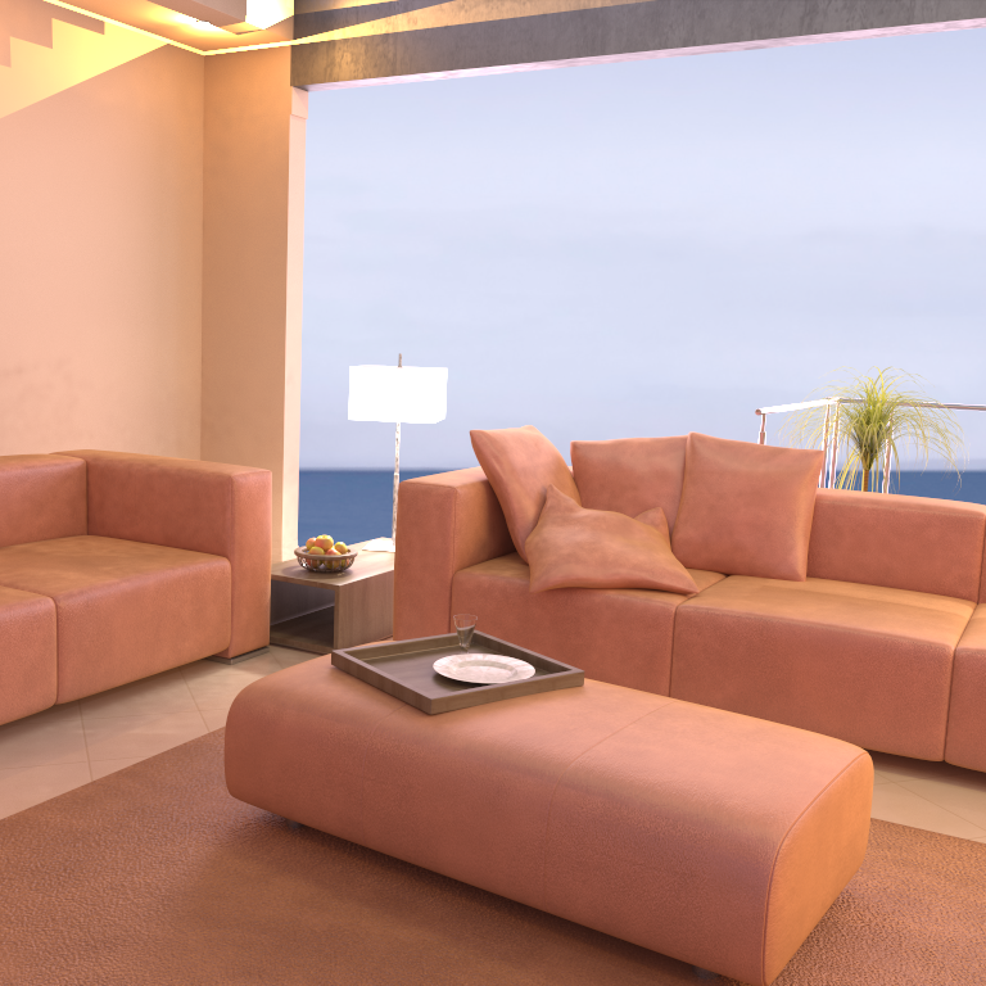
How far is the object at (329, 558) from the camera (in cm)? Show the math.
Endpoints: (293, 552), (356, 557)
Real size: about 23.4 cm
Size in the image = sqrt((356 - 293)^2 + (557 - 552)^2) = 63 px
Focal length: about 1140 px
Distance from the camera = focal length * real size / size in the image = 1140 * 23.4 / 63 = 423.4 cm
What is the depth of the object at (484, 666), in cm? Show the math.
Endpoints: (433, 668), (534, 668)
Real size: about 23.8 cm
Size in the image = 534 - 433 = 101 px
Distance from the camera = focal length * real size / size in the image = 1140 * 23.8 / 101 = 268.6 cm
